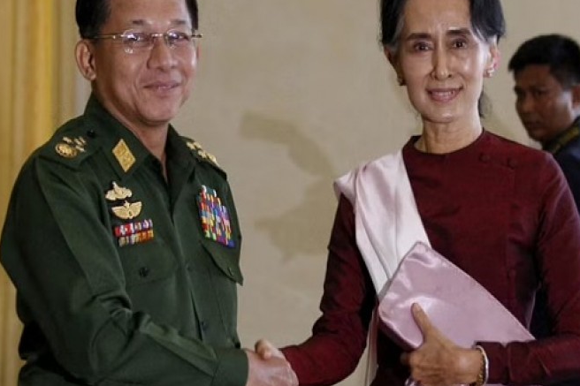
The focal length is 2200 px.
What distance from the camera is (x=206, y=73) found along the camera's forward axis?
562 centimetres

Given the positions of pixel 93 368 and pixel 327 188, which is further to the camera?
pixel 327 188

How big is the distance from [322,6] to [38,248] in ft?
7.70

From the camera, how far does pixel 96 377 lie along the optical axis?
3.46 meters

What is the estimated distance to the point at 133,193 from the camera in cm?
369

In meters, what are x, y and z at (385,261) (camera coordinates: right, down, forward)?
(0.16, 0.12, 3.73)

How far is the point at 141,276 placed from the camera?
3.63 meters

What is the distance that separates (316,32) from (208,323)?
204 centimetres

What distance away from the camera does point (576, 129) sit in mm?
5749

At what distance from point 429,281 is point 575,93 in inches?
88.2

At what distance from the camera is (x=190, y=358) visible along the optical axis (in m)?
3.54

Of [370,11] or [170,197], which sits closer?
[170,197]

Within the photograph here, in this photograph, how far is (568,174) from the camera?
5.61 metres

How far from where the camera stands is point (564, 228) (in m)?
3.64

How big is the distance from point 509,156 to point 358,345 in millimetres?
448

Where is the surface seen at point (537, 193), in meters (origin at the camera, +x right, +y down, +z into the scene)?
(0.41, 0.00, 3.65)

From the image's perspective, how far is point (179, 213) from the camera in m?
3.81

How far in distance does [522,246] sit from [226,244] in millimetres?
596

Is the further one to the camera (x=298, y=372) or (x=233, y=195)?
(x=233, y=195)

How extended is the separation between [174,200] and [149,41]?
0.91 ft

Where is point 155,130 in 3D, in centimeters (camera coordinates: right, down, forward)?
(-23, -11, 384)
